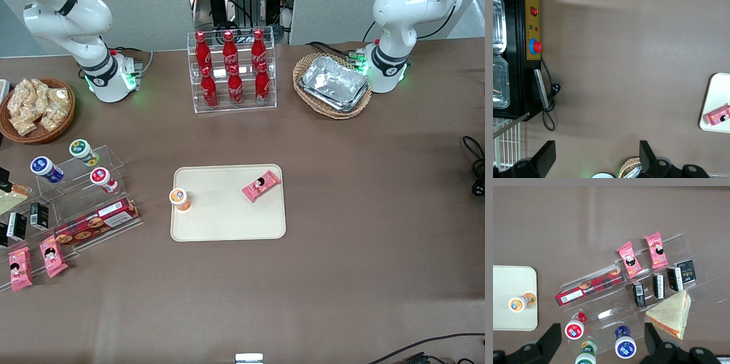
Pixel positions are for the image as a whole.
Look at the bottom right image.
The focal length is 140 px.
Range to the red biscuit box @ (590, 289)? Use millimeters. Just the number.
471
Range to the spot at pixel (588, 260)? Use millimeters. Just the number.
569
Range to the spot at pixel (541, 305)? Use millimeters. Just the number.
584
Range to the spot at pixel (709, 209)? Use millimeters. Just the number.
558
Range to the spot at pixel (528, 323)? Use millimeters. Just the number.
589
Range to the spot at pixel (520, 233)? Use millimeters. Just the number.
549
